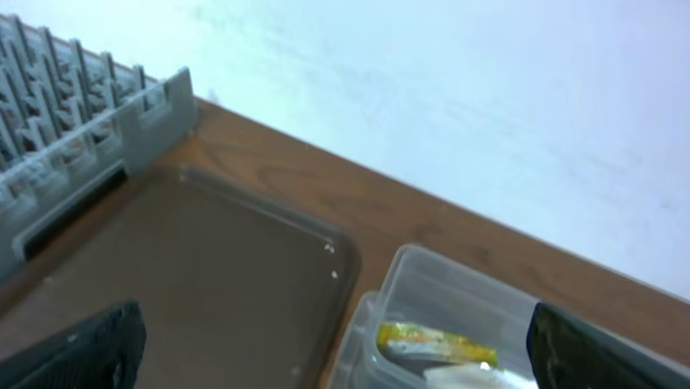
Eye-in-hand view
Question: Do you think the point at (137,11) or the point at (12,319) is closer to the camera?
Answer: The point at (12,319).

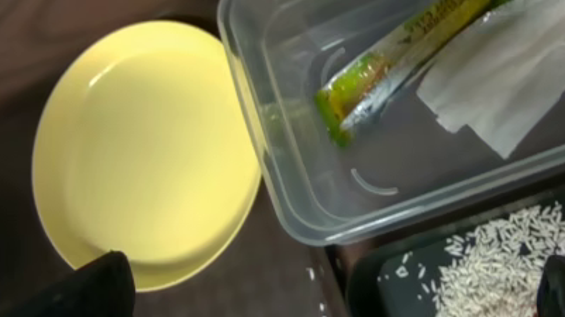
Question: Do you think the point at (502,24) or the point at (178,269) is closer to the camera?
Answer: The point at (502,24).

